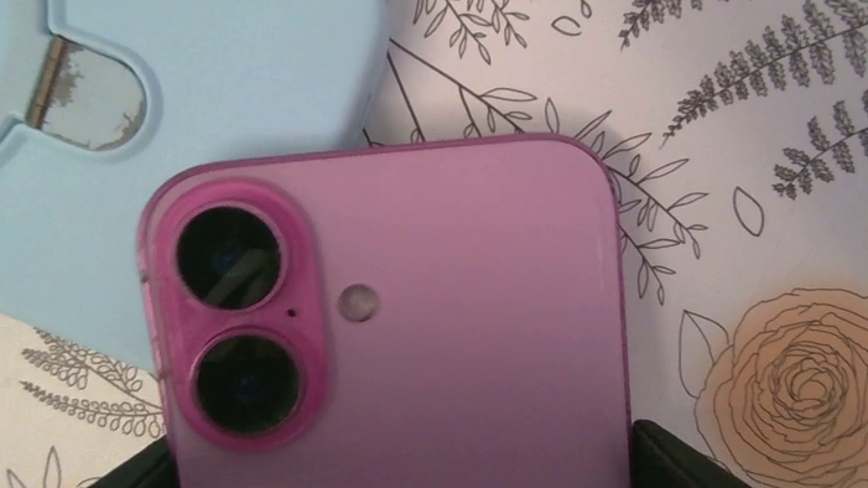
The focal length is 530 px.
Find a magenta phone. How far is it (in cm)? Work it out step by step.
Position in the image: (381, 285)
Edges: (159, 372), (622, 345)
Apparent size = sqrt((622 - 159)^2 + (372 - 345)^2) = 464 px
Physical size ≈ 6.7 cm
Distance = focal length * physical size / apparent size = 530 * 6.7 / 464 = 7.7 cm
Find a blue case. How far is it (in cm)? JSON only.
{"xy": [244, 46], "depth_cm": 8.1}
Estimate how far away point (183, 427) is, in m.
0.077
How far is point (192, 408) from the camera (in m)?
0.075
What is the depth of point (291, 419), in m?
0.076
